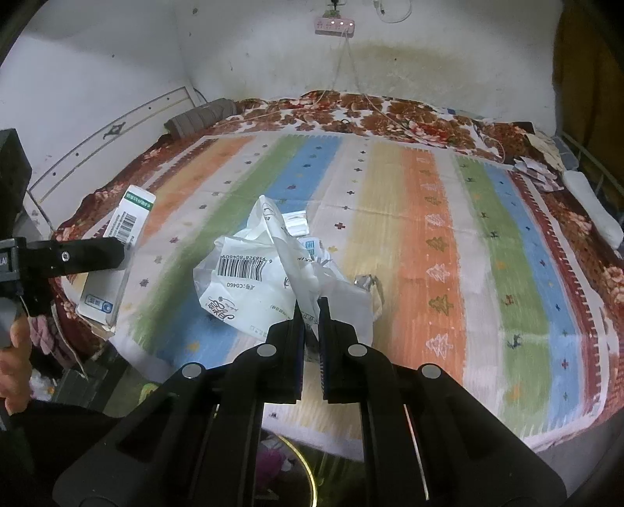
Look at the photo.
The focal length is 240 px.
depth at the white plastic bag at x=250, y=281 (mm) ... 139
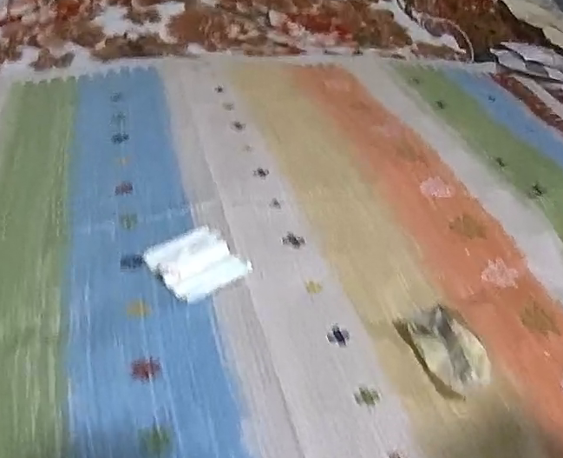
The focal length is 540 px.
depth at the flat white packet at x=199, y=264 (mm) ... 432
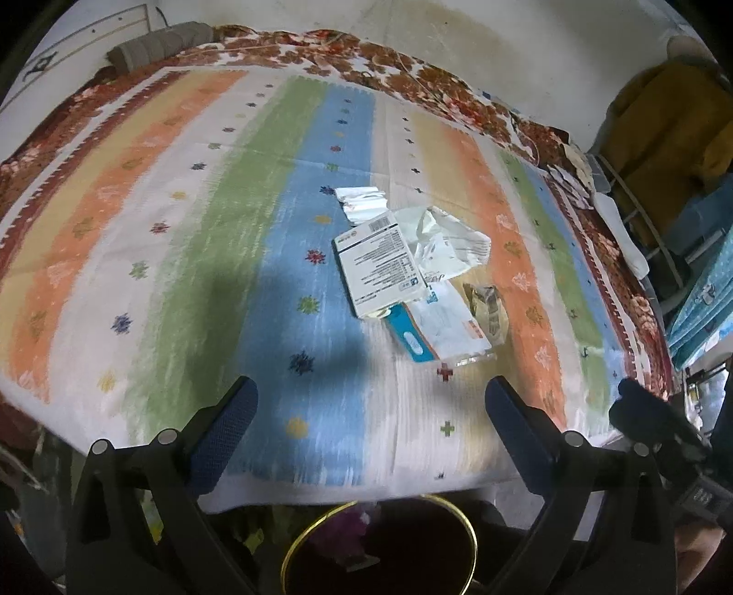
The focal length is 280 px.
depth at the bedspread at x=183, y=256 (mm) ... 245
